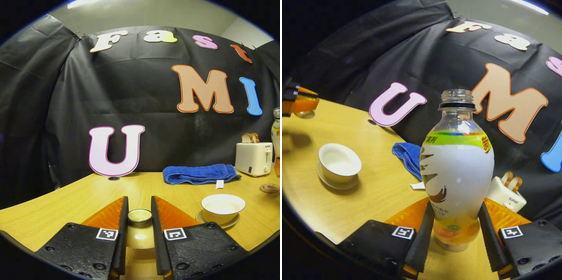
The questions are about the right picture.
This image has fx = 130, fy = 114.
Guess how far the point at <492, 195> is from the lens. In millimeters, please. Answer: 305 millimeters
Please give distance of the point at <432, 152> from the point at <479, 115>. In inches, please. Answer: 20.8 inches
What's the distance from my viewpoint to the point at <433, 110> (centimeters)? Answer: 66.3 centimeters
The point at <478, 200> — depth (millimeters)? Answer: 85 millimeters
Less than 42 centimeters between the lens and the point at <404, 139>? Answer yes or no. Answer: No
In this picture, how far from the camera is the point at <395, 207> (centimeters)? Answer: 25.1 centimeters
